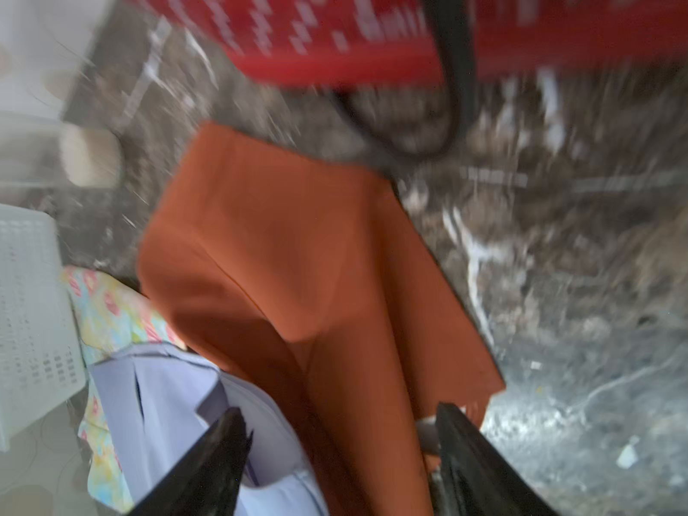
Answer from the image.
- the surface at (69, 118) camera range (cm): 38.8
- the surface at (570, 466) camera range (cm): 14.5
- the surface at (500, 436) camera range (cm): 16.0
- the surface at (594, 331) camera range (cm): 13.3
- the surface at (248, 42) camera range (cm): 14.1
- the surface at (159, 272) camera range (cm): 23.8
